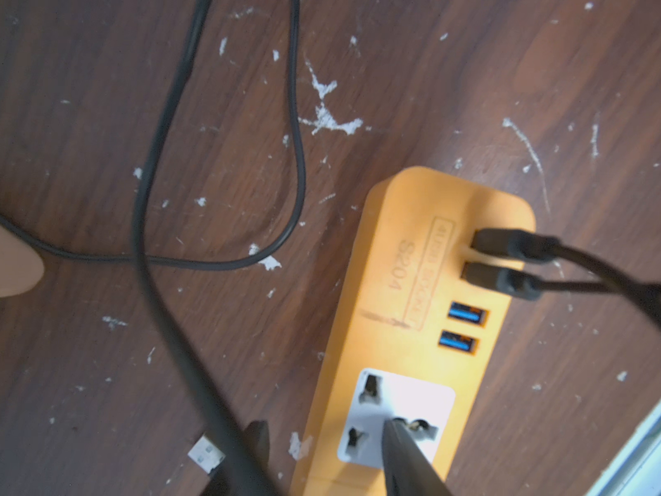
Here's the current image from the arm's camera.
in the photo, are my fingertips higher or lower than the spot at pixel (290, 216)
Lower.
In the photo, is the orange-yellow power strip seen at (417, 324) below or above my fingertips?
Above.
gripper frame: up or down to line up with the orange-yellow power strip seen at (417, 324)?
up
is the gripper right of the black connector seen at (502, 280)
Nope.
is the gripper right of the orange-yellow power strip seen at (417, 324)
Nope.
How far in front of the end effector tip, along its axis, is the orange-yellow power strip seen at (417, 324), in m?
0.01
